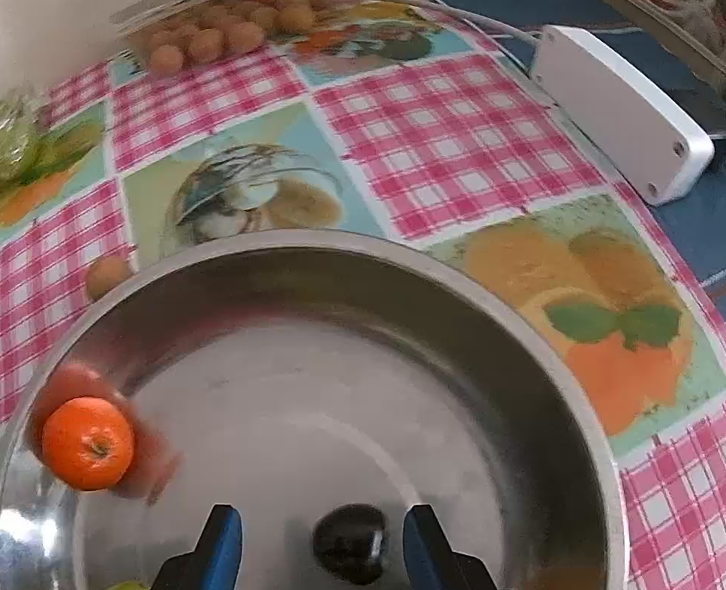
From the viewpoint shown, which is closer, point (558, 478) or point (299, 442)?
point (558, 478)

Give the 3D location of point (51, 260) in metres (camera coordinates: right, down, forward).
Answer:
(-0.176, -0.029, 0.222)

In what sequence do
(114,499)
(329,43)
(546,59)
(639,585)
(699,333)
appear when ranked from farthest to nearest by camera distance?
1. (329,43)
2. (546,59)
3. (699,333)
4. (114,499)
5. (639,585)

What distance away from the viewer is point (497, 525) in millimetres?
145

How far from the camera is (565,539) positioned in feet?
0.418

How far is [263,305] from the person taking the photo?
0.599 feet

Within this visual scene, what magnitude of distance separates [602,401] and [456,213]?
0.348 feet

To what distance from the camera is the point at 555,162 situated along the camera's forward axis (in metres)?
0.231

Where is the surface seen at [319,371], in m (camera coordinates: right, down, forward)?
(-0.017, 0.030, 0.178)

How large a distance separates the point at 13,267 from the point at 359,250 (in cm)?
21.7

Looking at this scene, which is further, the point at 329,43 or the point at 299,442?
the point at 329,43

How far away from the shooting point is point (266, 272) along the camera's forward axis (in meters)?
0.175

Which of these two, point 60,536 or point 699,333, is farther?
point 699,333

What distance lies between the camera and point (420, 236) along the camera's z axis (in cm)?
20.9

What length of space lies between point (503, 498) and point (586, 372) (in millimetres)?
64

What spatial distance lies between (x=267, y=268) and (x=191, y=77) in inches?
8.43

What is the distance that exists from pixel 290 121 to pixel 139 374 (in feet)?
0.533

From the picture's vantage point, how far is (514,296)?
19.2cm

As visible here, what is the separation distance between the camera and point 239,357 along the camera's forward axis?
18.2 cm

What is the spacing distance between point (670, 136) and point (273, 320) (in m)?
0.215

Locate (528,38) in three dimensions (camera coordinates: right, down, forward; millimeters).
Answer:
(110, -176, 260)

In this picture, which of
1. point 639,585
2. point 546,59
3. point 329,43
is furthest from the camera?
point 329,43

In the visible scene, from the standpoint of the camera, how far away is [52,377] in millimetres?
152
